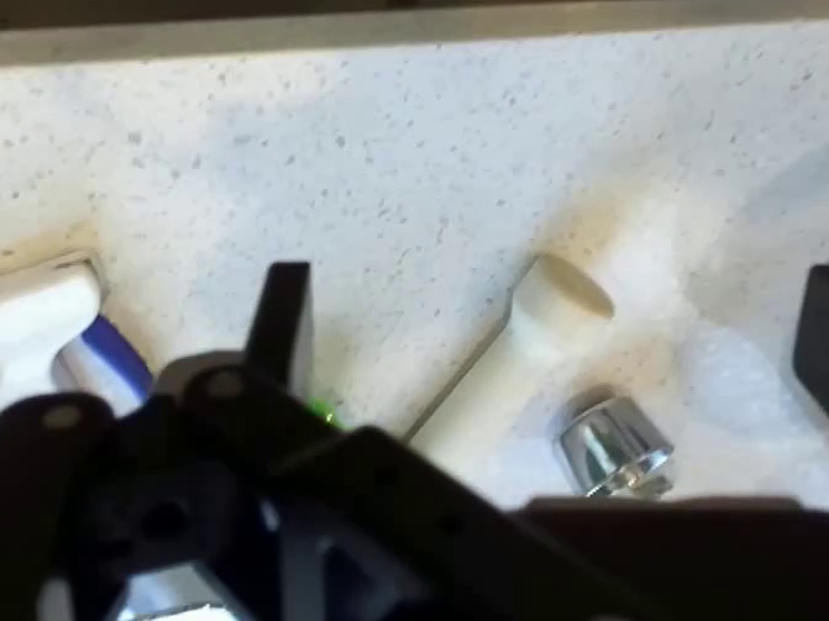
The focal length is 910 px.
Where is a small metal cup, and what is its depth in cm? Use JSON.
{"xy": [615, 447], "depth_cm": 41.7}
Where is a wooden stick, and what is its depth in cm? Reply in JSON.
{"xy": [504, 368], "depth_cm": 38.4}
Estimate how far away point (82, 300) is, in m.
0.326
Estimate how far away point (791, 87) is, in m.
0.376
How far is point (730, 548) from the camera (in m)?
0.089
